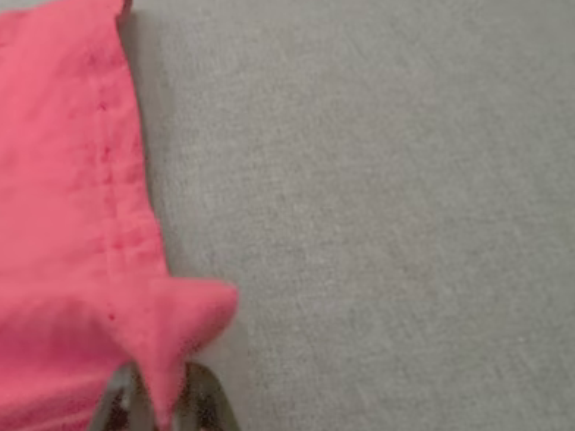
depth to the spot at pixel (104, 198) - 233 millimetres
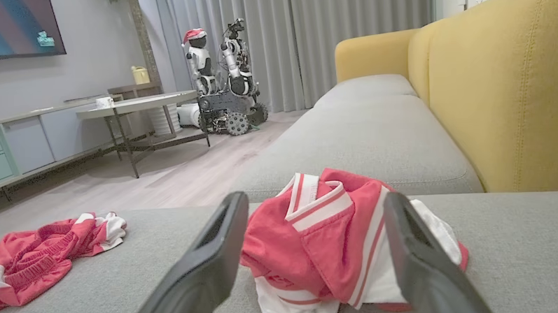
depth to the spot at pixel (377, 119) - 1097 millimetres
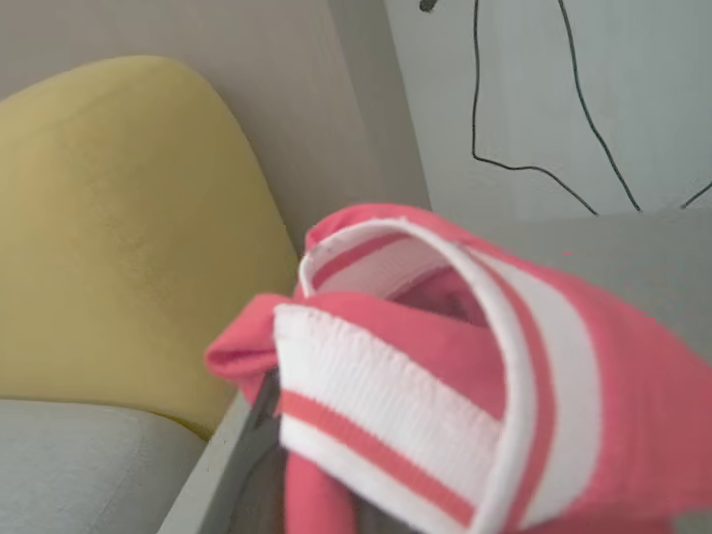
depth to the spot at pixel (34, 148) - 446 millimetres
